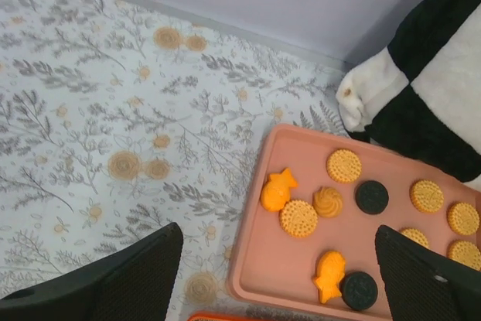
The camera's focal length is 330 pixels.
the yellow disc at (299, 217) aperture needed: 4.7 cm
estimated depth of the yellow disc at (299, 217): 41.8 cm
